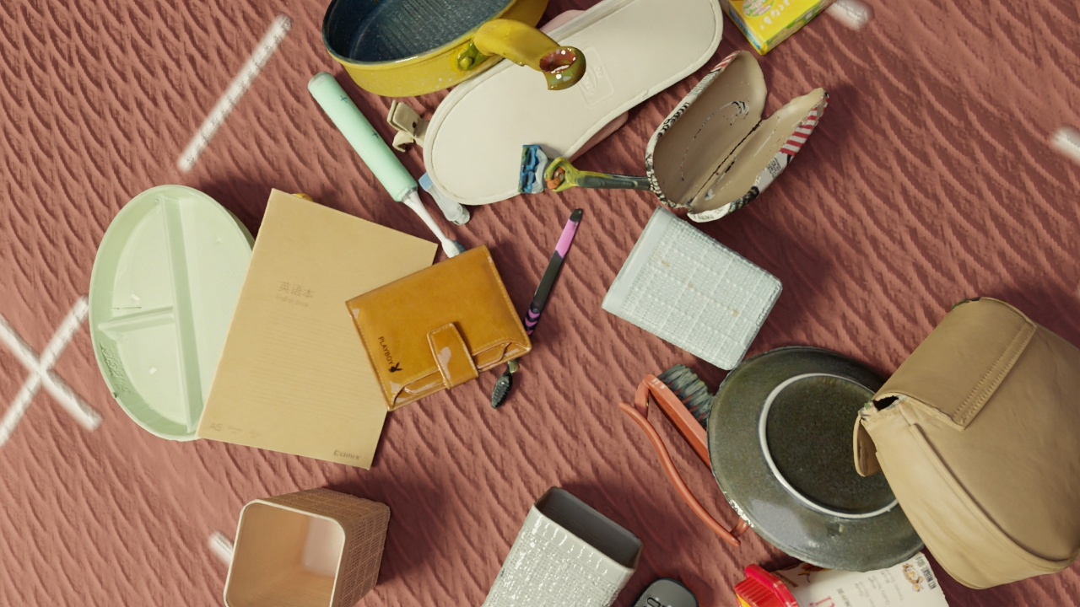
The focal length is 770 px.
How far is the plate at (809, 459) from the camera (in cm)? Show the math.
Opposite edges: (815, 346), (815, 565)
Actual span across the line of sight ≈ 16.0 cm
Span in pixels = 565 - 346 = 219 px
Distance = focal length × actual span / span in pixels = 770 × 16.0 / 219 = 56.3 cm
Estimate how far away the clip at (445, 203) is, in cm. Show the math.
Opposite edges: (419, 178), (466, 223)
Actual span across the line of sight ≈ 5.8 cm
Span in pixels = √((466 - 419)² + (223 - 178)²) = 65 px
Distance = focal length × actual span / span in pixels = 770 × 5.8 / 65 = 68.7 cm
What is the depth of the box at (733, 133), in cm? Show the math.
Opposite edges: (820, 87), (702, 221)
Actual span across the line of sight ≈ 13.7 cm
Span in pixels = √((820 - 702)² + (221 - 87)²) = 179 px
Distance = focal length × actual span / span in pixels = 770 × 13.7 / 179 = 58.9 cm
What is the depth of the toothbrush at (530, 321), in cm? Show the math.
Opposite edges: (578, 209), (494, 408)
Actual span across the line of sight ≈ 18.8 cm
Span in pixels = √((578 - 494)² + (408 - 209)²) = 216 px
Distance = focal length × actual span / span in pixels = 770 × 18.8 / 216 = 67.0 cm
